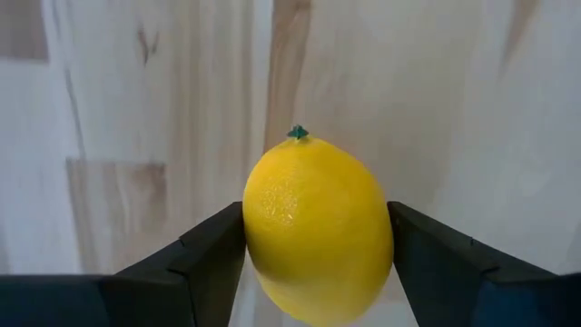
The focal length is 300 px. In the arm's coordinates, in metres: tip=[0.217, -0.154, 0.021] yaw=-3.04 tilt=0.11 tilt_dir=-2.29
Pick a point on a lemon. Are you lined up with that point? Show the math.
Lemon: at (318, 227)
Going straight down, the gripper lands at: (319, 217)
Gap right in the image ~ -0.005 m
Gap up in the image ~ 0.009 m, after correcting for the viewing angle (in raw pixels, the point is below the landing spot)
Image right, in the arm's axes = (cos(yaw), sin(yaw)) = (cos(-3.04), sin(-3.04)) = (-0.995, -0.101)
Image up, in the arm's axes = (-sin(yaw), cos(yaw)) = (0.101, -0.995)
Move = gap right * image right + gap up * image up = -0.005 * (-0.995, -0.101) + 0.009 * (0.101, -0.995) = (0.006, -0.008) m
Goal = tip + move = (0.217, -0.154) + (0.006, -0.008) = (0.223, -0.162) m
Length of the move = sqrt(0.006**2 + (-0.008)**2) = 0.010 m
Lined up (within 0.02 m)? 0.010 < 0.02, so yes
